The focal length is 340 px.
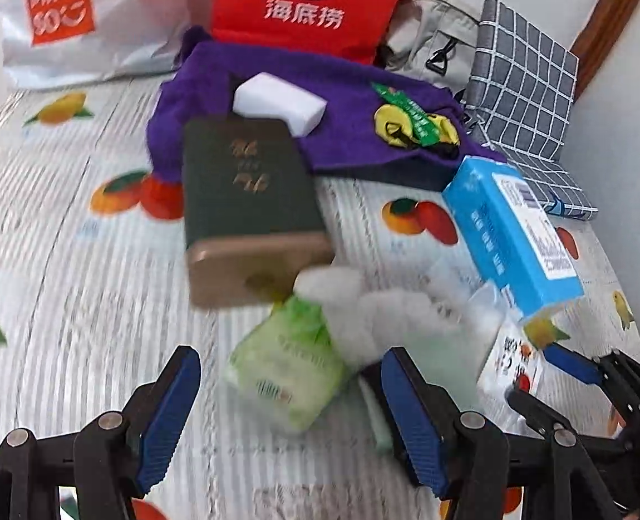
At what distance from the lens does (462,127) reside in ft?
1.385

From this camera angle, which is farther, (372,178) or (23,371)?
(372,178)

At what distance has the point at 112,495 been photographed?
4.5 centimetres

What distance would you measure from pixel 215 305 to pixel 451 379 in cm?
15.3

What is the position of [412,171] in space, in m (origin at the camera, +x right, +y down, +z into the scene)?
(0.089, -0.084, 0.311)

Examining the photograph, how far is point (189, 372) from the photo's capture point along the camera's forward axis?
9.9cm

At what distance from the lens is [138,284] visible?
201 millimetres

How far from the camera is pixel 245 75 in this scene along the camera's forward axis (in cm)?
36.5

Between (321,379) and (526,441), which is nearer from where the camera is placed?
(526,441)

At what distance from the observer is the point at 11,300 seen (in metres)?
0.161

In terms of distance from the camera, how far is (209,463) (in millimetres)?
155

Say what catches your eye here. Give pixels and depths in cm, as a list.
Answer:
- dark green book (247,196): 18.5 cm
- green tissue pack (289,366): 17.3 cm
- purple towel (341,101): 38.4 cm
- white plush toy (380,318): 18.9 cm
- yellow-and-green pouch (408,126): 33.9 cm
- white sponge (280,104): 29.7 cm

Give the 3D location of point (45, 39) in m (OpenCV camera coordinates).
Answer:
(-0.283, -0.240, 0.214)

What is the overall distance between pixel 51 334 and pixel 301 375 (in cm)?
15.9

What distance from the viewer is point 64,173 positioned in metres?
0.229

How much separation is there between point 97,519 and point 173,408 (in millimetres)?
44

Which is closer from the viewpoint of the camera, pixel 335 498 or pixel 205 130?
pixel 335 498

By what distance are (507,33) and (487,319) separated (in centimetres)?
39.1
